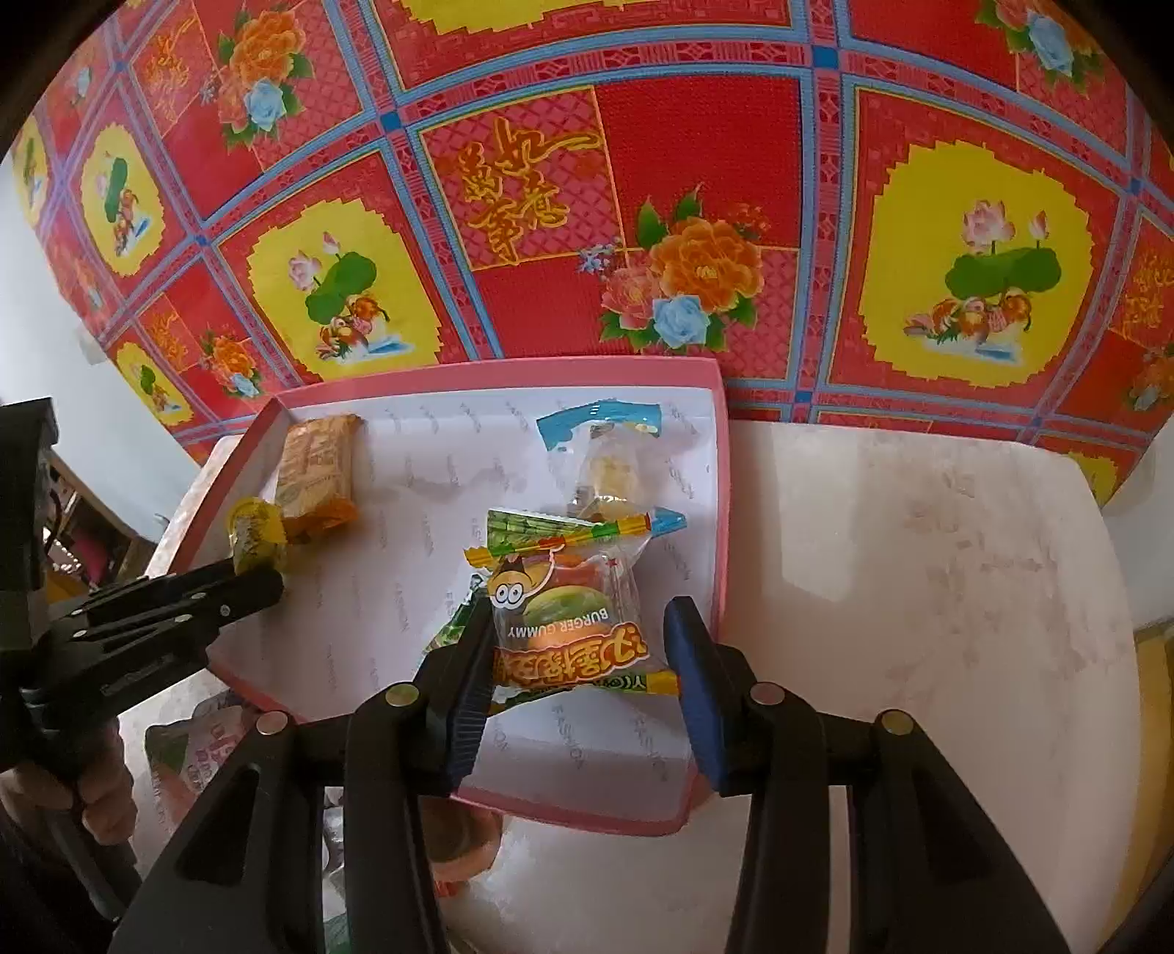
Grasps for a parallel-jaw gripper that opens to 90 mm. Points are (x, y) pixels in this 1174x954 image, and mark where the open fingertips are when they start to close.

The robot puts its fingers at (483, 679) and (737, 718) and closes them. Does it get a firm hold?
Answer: No

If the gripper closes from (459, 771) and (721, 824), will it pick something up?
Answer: Yes

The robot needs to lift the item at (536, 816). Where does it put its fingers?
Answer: [[582, 766], [585, 856]]

